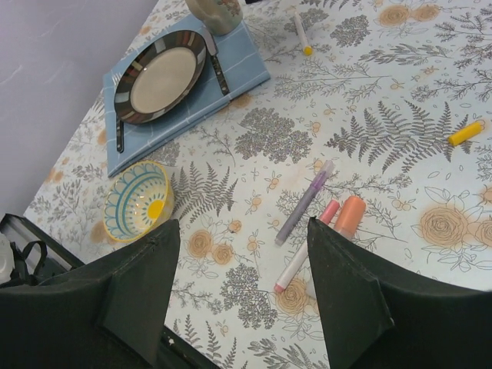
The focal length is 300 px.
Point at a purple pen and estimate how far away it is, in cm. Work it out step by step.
Location: (325, 171)
Edge pixels: (277, 243), (331, 161)
Apparent span = sqrt((331 - 277)^2 + (243 - 161)^2) = 98 px
Real span ≈ 12.1 cm
Depth = focal length * real span / apparent span = 300 * 12.1 / 98 = 37.0 cm
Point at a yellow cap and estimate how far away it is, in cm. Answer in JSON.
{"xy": [472, 130], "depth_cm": 31.7}
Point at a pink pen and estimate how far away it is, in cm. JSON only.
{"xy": [297, 260], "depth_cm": 34.2}
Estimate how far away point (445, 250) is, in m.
0.292
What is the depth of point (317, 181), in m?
0.367
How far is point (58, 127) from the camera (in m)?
0.694
